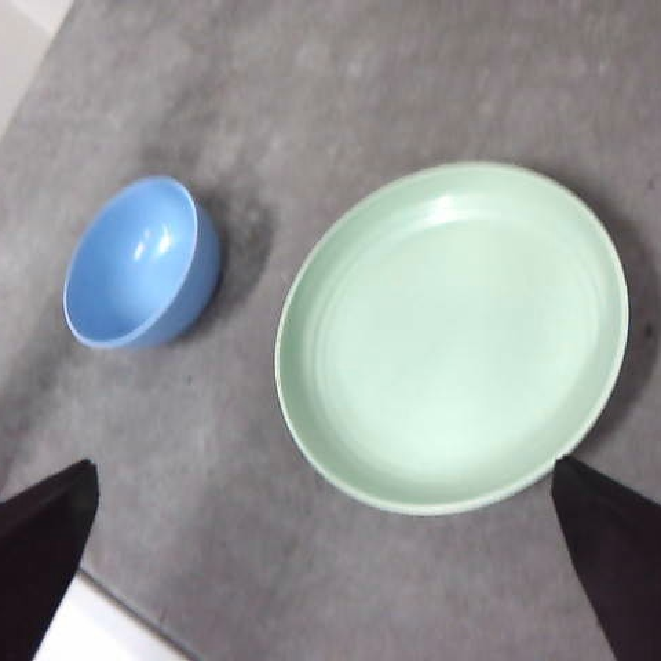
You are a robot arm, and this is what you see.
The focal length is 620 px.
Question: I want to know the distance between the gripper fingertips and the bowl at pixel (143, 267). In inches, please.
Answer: 16.8

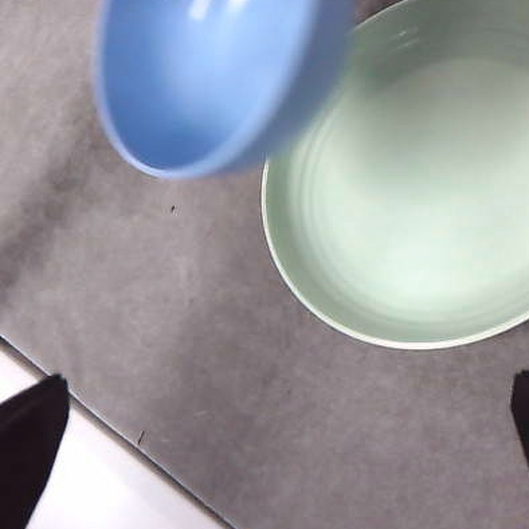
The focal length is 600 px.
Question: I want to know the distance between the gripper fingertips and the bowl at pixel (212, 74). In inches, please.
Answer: 9.8

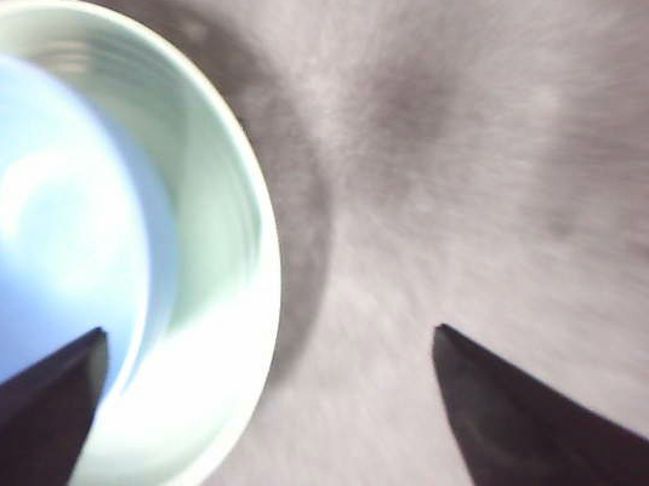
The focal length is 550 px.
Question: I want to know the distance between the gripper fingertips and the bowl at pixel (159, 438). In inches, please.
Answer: 4.2

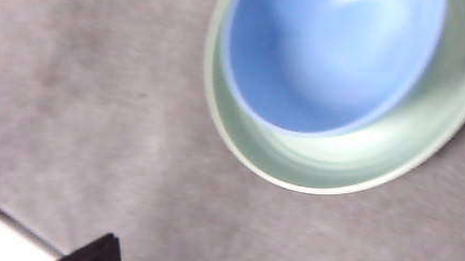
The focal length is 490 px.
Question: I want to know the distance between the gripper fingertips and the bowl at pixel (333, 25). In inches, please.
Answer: 9.2

